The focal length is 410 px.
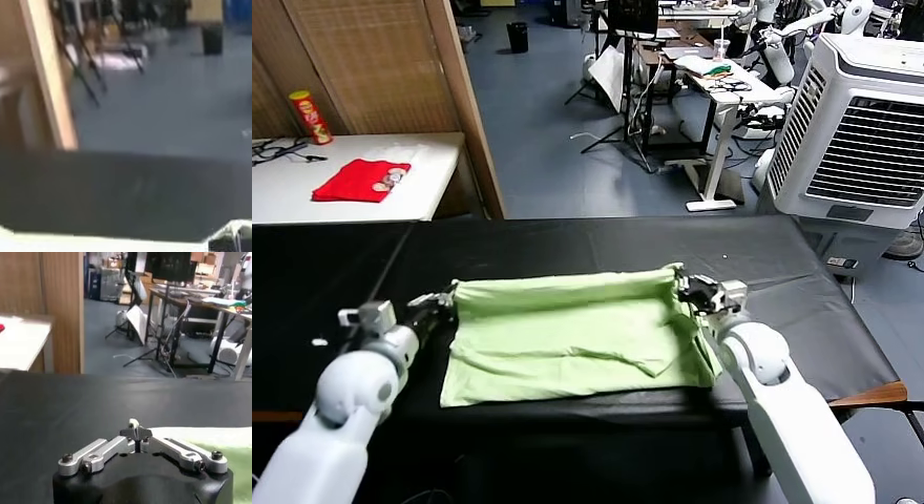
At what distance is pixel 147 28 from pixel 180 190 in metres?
6.219

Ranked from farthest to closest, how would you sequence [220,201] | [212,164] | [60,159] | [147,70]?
1. [147,70]
2. [60,159]
3. [212,164]
4. [220,201]

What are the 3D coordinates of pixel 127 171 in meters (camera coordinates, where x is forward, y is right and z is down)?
(0.498, 0.004, 0.054)

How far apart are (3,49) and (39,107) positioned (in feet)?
1.193

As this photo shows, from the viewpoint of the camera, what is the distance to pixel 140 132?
2910 mm

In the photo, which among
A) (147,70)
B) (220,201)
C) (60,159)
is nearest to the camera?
(220,201)

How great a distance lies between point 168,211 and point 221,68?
4198mm

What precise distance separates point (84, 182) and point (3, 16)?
3.873 feet

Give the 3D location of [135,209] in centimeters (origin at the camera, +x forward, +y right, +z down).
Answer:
(41.9, 1.0, 8.4)

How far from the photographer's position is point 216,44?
5.163 meters

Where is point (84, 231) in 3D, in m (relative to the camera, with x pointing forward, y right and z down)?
(0.397, -0.037, 0.099)

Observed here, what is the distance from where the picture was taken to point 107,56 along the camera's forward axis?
16.889 ft

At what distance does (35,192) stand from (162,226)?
16.4cm

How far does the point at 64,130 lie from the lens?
1.274m

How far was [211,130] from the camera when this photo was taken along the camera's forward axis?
280.1 cm

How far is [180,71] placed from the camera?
445.0 cm

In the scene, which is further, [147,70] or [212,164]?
[147,70]

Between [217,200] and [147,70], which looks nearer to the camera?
[217,200]

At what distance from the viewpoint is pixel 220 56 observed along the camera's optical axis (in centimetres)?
496.7

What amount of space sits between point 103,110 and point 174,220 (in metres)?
3.070

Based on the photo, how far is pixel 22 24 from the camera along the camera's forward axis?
1524 mm

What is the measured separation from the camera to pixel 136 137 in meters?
2.818
